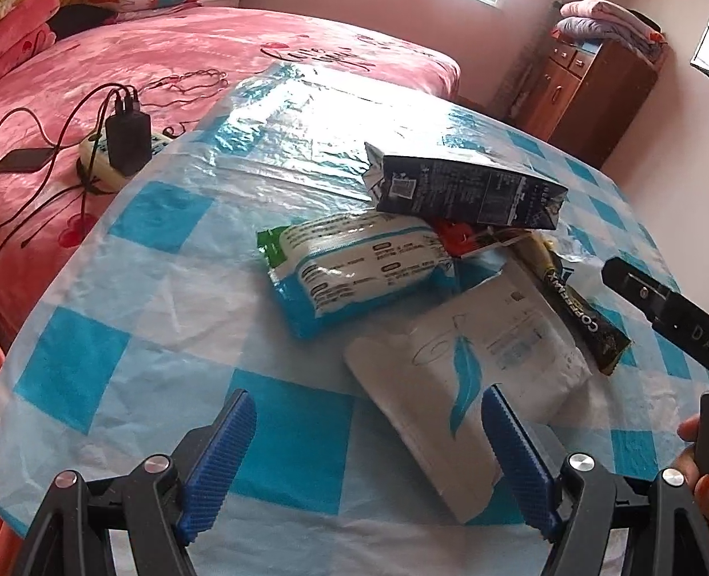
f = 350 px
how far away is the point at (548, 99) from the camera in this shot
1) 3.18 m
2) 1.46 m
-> 2
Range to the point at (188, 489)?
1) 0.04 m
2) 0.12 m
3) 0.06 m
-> 3
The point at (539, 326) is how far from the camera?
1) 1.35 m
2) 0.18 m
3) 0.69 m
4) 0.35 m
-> 2
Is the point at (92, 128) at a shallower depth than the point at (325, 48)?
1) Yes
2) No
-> 1
